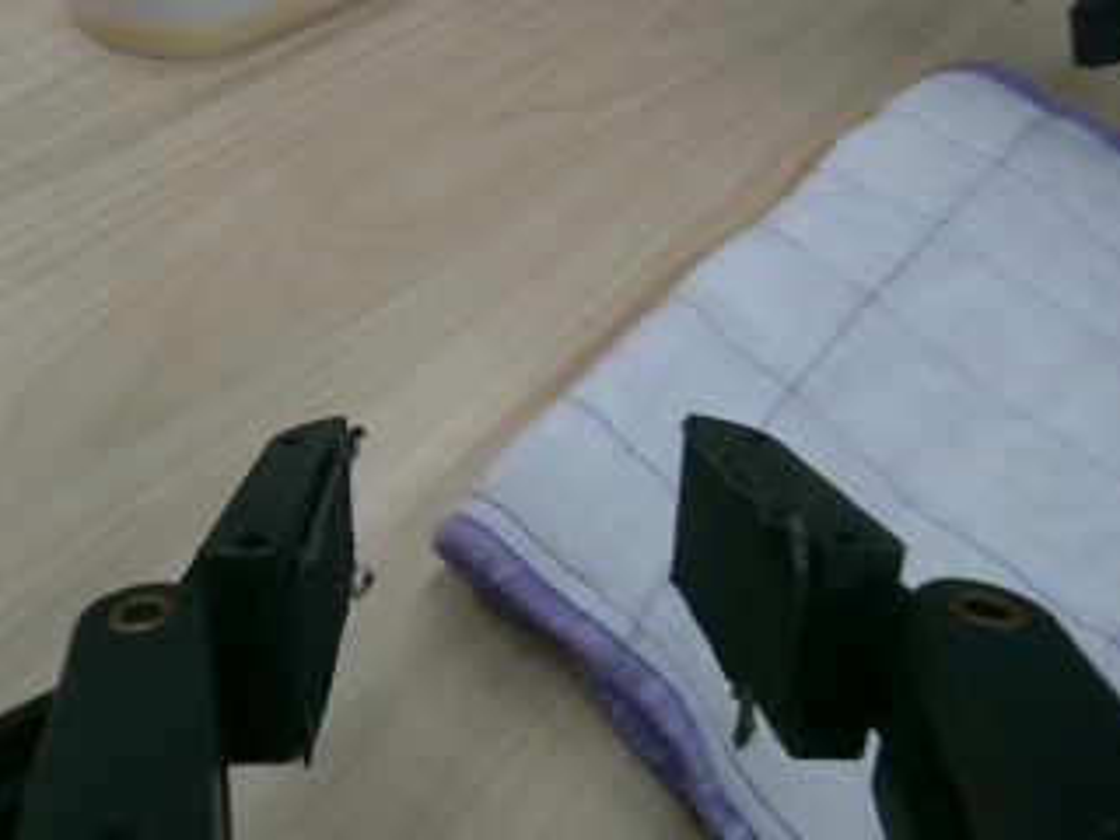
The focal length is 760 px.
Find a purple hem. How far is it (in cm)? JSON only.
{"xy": [645, 708], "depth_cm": 13.8}
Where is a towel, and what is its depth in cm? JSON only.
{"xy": [939, 323], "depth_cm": 20.7}
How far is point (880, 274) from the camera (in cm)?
20.9
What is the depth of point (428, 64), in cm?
25.3
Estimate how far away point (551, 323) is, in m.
0.197
